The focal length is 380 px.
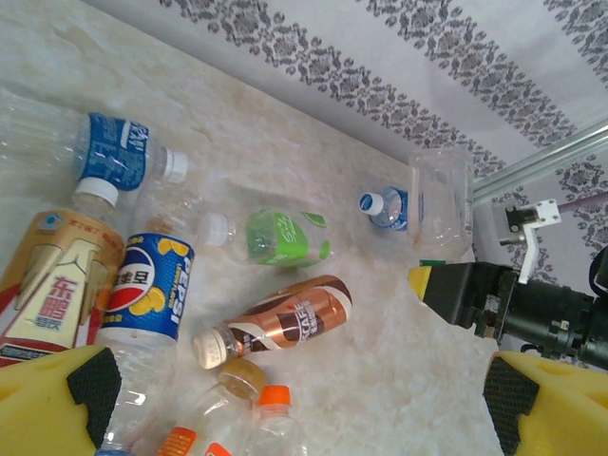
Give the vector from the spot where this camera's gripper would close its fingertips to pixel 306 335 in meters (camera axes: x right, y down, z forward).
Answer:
(0.008, 0.068, 0.270)

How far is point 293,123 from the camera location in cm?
55.4

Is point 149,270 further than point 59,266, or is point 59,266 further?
point 149,270

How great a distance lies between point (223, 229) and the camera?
0.36 meters

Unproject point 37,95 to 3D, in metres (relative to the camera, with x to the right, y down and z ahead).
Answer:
(-0.238, -0.124, 0.338)

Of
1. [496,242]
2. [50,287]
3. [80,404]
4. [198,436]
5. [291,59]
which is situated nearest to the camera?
[80,404]

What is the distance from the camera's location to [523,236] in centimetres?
32.5

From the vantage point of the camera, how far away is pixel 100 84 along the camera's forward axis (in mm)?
382

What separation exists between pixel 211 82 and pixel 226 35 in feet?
0.20

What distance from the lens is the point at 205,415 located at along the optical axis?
311mm

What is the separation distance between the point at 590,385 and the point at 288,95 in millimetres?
555

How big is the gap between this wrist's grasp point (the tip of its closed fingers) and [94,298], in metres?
0.21

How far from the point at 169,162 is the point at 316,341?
0.25 metres

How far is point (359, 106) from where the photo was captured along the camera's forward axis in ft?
1.98

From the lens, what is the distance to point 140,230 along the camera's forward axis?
340mm

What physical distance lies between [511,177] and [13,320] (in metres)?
0.87

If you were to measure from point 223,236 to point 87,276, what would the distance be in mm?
132

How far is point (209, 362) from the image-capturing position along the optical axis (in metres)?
0.32

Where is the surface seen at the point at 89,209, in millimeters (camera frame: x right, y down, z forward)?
(-162, -17, 290)

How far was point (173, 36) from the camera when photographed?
1.530ft

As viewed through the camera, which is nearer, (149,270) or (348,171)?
(149,270)

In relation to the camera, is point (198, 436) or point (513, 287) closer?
point (198, 436)

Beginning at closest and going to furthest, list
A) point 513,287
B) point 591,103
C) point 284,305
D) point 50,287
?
1. point 50,287
2. point 513,287
3. point 284,305
4. point 591,103

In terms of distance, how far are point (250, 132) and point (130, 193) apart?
8.14 inches

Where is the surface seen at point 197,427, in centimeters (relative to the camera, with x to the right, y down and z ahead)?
(-7.6, 14.9, 28.0)

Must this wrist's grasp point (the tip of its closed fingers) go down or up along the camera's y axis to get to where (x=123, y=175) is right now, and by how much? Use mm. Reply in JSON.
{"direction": "up", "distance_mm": 81}

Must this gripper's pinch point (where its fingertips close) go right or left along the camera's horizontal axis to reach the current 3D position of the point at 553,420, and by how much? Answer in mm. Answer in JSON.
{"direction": "right", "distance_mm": 48}
